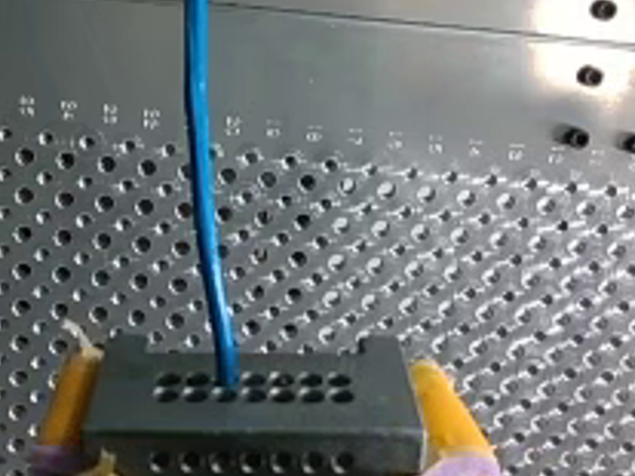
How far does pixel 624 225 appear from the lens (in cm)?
48.4

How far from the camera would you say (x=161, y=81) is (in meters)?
0.441

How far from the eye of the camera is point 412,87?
17.81 inches

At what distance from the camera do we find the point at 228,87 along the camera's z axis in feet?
1.458

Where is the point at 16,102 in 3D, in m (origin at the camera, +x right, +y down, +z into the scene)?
(-0.145, -0.065, 0.437)

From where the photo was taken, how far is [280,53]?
44.1cm

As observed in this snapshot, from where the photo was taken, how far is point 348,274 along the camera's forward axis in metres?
0.479

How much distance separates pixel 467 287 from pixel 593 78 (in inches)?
4.68

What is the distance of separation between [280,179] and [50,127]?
116 mm

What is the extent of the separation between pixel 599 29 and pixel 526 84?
4.1 cm

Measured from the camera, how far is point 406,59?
0.448 meters

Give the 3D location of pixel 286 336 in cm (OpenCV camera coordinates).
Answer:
(-1.6, 5.2, 48.9)

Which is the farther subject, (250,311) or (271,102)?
(250,311)

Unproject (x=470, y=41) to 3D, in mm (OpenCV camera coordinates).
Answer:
(72, -93, 448)

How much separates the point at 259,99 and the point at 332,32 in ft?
0.154

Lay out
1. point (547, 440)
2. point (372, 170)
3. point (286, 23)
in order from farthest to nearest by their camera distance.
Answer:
point (547, 440)
point (372, 170)
point (286, 23)

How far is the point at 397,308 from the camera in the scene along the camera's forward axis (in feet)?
1.599

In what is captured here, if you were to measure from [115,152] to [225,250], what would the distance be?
0.246ft

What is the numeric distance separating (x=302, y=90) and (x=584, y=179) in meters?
0.149

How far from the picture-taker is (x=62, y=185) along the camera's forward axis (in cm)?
45.2

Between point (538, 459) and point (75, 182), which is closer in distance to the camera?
point (75, 182)

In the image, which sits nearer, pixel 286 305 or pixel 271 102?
pixel 271 102

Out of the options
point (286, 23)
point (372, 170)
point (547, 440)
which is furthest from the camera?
point (547, 440)
